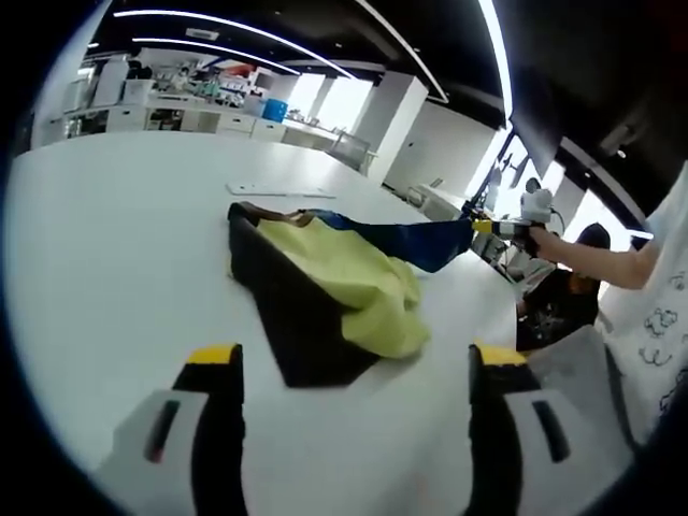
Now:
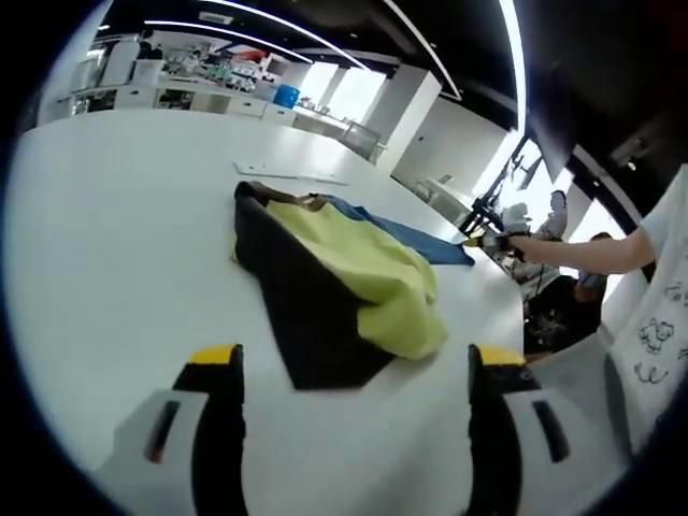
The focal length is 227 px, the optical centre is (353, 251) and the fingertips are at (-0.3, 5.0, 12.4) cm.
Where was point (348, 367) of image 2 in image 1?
[338, 366]
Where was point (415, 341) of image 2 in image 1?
[394, 341]
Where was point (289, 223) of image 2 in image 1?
[278, 240]
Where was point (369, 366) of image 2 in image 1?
[357, 365]
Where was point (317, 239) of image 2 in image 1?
[304, 253]
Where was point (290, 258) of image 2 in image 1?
[279, 272]
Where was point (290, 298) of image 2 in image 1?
[281, 308]
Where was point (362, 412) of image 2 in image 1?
[352, 410]
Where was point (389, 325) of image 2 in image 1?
[370, 328]
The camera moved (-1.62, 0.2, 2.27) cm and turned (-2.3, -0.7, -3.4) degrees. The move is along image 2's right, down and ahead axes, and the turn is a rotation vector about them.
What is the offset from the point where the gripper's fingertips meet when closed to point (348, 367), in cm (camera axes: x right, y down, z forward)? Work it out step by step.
In image 1: (338, 366)
Lens distortion: too large to triangulate
Depth ≈ 16.5 cm
Right of the camera ≈ -0.4 cm
Down from the camera ≈ 9.3 cm
Offset = (right, down, depth) − fingertips = (-0.4, 9.3, 16.5) − (-0.3, 5.0, 12.4) = (-0.1, 4.3, 4.1) cm
If I closed now, would that point be between the fingertips? no
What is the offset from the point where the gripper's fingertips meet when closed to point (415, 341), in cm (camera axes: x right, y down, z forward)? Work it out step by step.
In image 1: (394, 341)
Lens distortion: too large to triangulate
Depth ≈ 17.6 cm
Right of the camera ≈ 5.2 cm
Down from the camera ≈ 7.6 cm
Offset = (right, down, depth) − fingertips = (5.2, 7.6, 17.6) − (-0.3, 5.0, 12.4) = (5.5, 2.6, 5.2) cm
If I closed now, would that point be between the fingertips? no
